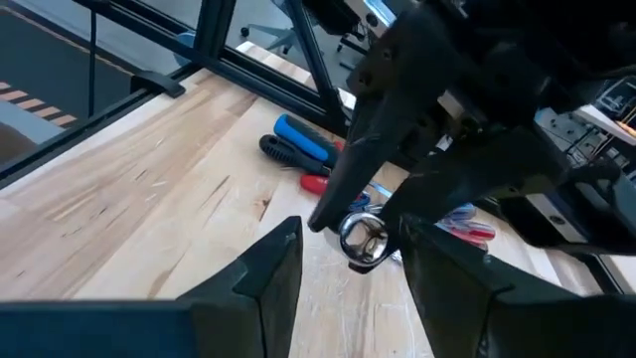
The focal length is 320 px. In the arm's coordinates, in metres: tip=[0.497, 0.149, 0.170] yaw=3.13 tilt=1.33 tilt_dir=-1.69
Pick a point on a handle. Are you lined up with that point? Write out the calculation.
Handle: at (292, 129)
Where the gripper would land if it went straight down: below the picture
Offset right in the picture ≈ 0.008 m
Offset up in the picture ≈ 0.285 m
Picture right, in the arm's axes = (cos(yaw), sin(yaw)) = (cos(3.13), sin(3.13)) = (-1.000, 0.012)
Picture up, in the arm's axes = (-sin(yaw), cos(yaw)) = (-0.012, -1.000)
Move = offset right × picture right + offset up × picture up = 0.008 × (-1.000, 0.012) + 0.285 × (-0.012, -1.000) = (-0.011, -0.285) m
Target = tip + move = (0.497, 0.149) + (-0.011, -0.285) = (0.486, -0.136) m
Length of the move = √((-0.011)² + (-0.285)²) = 0.285 m
Lined up (within 0.02 m)? 0.285 ≥ 0.02, so no
